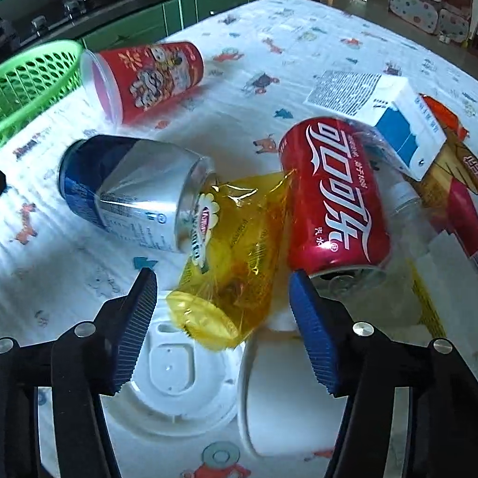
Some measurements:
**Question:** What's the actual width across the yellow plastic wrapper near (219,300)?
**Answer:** 4.6 cm

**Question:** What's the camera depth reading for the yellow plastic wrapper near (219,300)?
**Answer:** 12.2 cm

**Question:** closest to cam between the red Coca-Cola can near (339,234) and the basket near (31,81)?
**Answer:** the red Coca-Cola can

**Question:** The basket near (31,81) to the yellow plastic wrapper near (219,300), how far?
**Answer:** 59.1 cm

